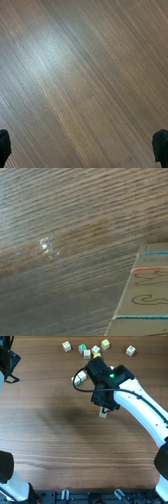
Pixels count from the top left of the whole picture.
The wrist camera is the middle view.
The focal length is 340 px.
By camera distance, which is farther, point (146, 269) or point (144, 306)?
point (146, 269)

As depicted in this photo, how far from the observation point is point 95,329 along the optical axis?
0.241 meters

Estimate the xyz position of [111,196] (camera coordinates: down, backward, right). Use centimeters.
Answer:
(-3.6, -21.8, 1.8)

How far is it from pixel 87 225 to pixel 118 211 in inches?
0.89

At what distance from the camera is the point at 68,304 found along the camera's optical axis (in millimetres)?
242

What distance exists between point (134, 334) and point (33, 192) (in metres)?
0.158

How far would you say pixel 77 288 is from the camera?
0.780 ft

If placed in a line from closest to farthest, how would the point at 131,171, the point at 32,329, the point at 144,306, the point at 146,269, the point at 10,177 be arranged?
the point at 144,306 → the point at 146,269 → the point at 131,171 → the point at 10,177 → the point at 32,329

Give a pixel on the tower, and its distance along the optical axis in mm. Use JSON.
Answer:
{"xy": [162, 307], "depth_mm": 109}

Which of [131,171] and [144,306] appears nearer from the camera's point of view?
[144,306]

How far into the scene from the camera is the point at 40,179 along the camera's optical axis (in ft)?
0.748

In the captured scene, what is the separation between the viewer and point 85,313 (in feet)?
0.787

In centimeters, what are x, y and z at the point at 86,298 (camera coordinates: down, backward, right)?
(3.2, -23.7, 0.3)

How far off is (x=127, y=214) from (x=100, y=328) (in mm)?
83

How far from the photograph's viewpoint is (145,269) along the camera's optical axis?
0.524ft

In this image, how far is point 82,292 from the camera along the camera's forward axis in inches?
9.34

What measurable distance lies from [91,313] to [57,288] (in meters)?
0.029

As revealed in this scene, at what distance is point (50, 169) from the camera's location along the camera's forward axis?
0.737 feet
